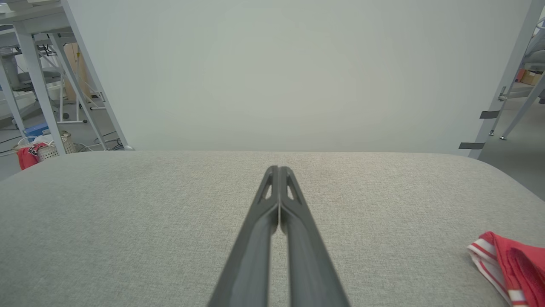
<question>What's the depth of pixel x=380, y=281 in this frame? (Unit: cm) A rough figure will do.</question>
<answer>20 cm</answer>
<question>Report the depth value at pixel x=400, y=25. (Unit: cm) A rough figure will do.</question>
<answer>47 cm</answer>
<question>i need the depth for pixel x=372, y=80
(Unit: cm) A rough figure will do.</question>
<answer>54 cm</answer>
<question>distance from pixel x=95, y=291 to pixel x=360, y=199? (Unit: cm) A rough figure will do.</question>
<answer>33 cm</answer>
